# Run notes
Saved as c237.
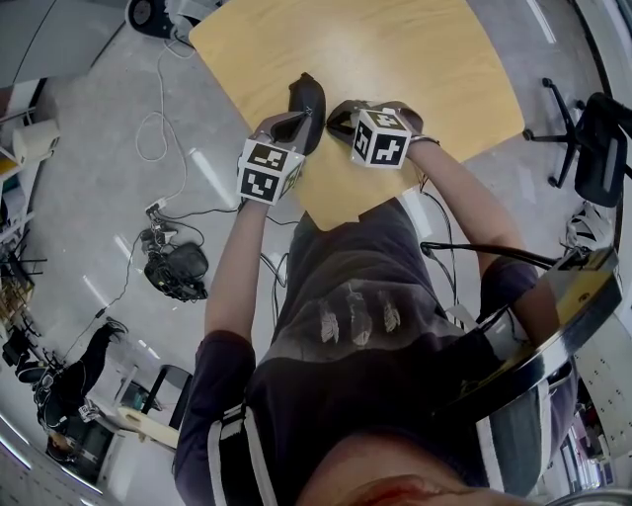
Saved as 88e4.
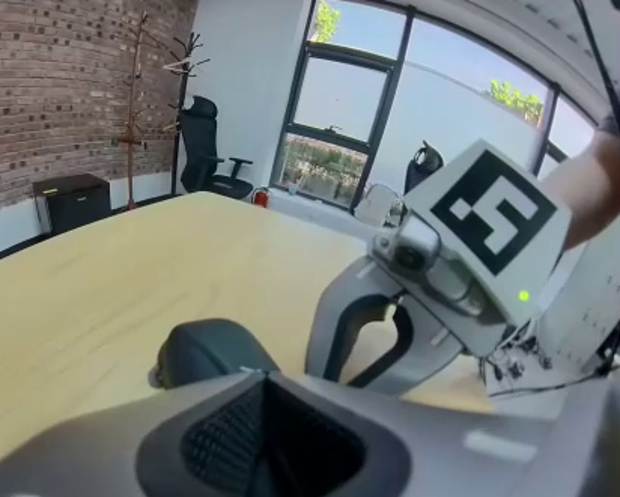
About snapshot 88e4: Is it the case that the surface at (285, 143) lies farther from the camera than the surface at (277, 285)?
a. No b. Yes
b
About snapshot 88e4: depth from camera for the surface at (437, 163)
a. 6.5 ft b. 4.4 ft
b
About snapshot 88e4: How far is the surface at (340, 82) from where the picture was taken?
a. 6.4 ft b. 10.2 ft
a
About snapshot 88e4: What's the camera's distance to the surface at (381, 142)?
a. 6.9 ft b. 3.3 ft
a
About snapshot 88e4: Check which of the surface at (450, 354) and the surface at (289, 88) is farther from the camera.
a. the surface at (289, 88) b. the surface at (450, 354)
a
